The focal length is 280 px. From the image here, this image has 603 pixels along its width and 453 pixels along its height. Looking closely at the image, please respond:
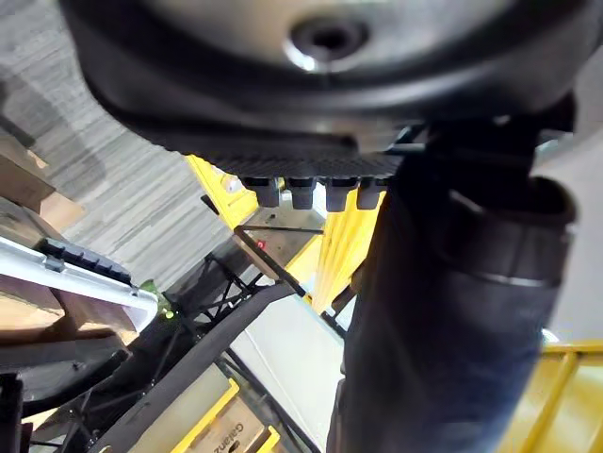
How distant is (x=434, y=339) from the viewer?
5.5 centimetres

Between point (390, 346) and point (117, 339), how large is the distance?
0.54 meters

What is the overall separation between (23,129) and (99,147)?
0.605ft

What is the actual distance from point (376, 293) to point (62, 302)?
47.2cm

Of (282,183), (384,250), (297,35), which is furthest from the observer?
(282,183)

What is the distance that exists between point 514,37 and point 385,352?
0.200 feet

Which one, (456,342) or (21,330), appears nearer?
(456,342)

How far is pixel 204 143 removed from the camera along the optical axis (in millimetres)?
57

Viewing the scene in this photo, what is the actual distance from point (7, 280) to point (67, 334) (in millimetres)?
126

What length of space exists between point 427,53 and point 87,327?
52.2 centimetres

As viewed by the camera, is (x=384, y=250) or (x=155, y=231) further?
(x=155, y=231)

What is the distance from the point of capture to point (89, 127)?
786 millimetres

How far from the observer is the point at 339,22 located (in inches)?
1.55

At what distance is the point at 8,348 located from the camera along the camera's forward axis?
31.5 cm

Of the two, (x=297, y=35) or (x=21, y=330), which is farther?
(x=21, y=330)

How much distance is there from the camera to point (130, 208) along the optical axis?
43.04 inches

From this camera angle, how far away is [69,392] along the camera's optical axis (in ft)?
1.47

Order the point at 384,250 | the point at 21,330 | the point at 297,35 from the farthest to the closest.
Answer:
1. the point at 21,330
2. the point at 384,250
3. the point at 297,35

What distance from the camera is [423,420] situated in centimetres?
6.1

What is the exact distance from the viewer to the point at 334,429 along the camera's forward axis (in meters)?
0.09

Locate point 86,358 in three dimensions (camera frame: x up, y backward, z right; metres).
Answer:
(-0.161, -0.395, -0.323)

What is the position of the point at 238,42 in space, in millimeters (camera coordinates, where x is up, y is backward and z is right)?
(30, -42, -11)

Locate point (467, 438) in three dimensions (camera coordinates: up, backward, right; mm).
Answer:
(-42, -61, 33)
